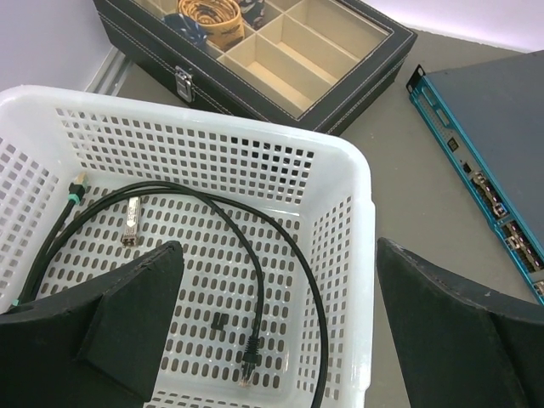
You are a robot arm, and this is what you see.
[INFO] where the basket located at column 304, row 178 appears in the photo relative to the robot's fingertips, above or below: above
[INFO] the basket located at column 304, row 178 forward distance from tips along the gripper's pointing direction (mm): 155
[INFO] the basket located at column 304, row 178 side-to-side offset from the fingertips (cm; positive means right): 2.6
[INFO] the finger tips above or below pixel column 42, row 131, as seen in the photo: below
